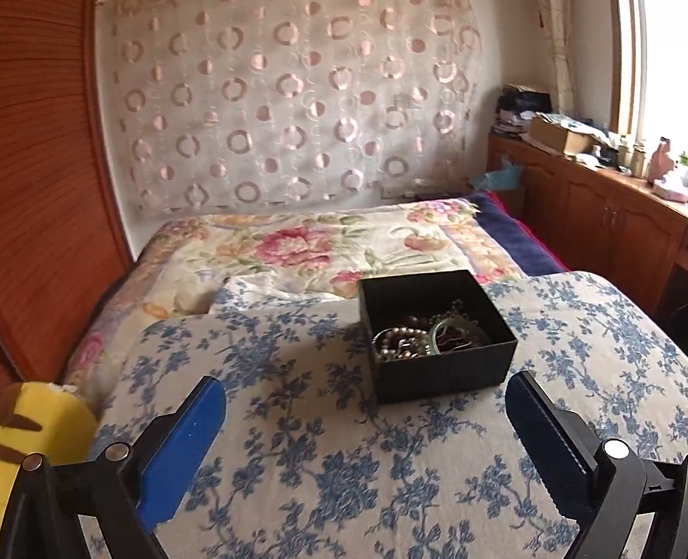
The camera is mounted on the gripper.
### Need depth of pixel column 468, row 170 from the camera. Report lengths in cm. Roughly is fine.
217

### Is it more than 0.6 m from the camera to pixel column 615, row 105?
yes

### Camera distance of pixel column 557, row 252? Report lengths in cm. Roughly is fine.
161

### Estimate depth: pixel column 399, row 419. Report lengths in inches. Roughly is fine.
11

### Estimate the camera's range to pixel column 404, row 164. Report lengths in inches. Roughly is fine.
83

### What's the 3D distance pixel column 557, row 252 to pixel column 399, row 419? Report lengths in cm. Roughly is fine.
174

